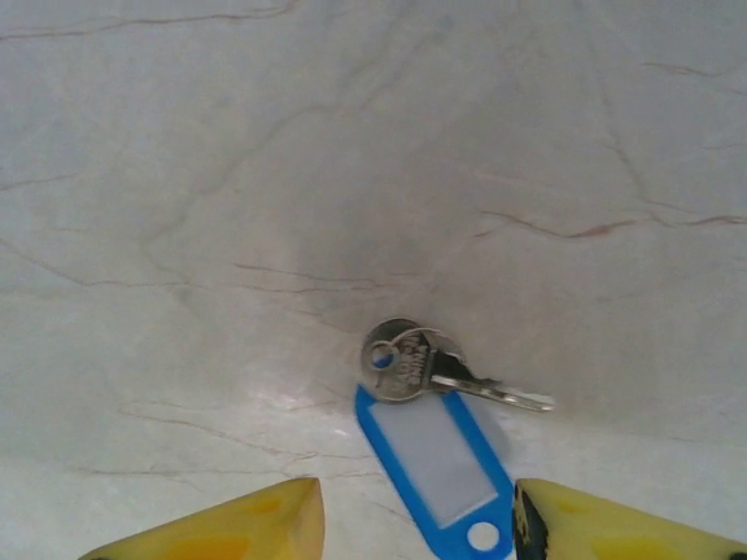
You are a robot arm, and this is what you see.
**From the fingertips, how far forward (along the gripper axis) is the silver key near (413, 366)?**
25 mm along the approach axis.

**Do the fingers need to come up or go down in the wrist cam's view to aim at the silver key near (413, 366)?**
It has to go up to point at the silver key near (413, 366).

